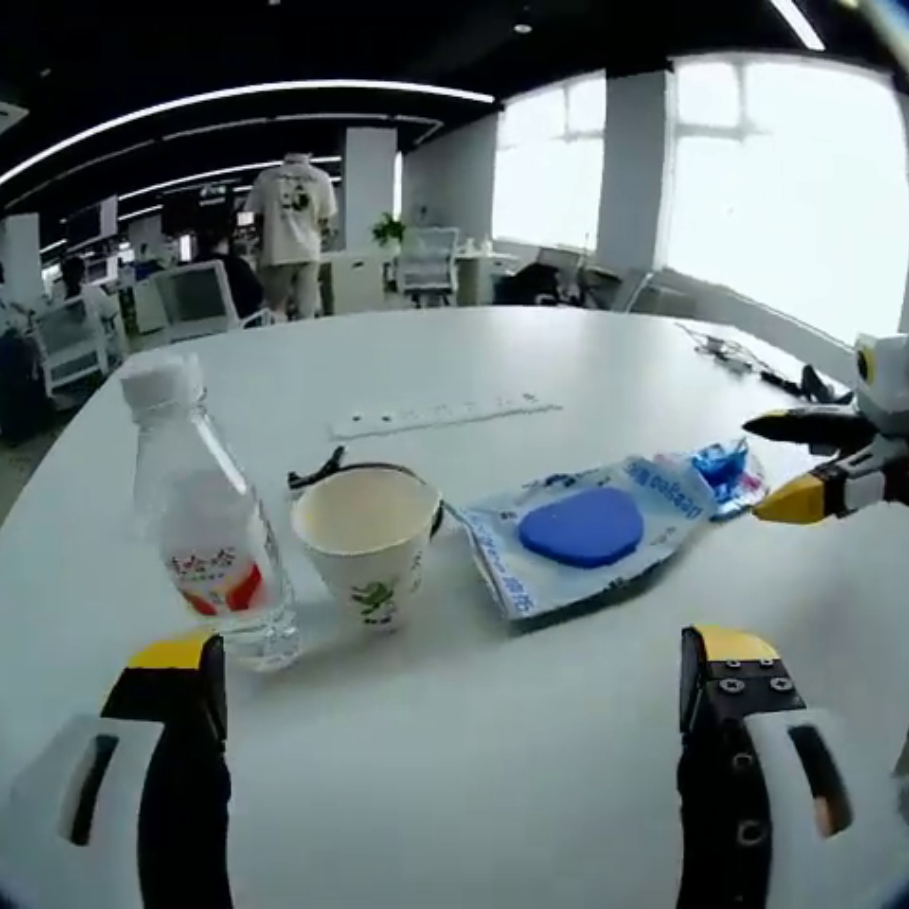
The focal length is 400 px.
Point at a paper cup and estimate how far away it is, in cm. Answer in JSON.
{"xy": [360, 521], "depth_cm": 21.1}
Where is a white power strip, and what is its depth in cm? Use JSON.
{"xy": [445, 415], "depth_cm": 46.5}
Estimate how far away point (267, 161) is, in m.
3.959
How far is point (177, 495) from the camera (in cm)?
12.4
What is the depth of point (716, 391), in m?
0.626
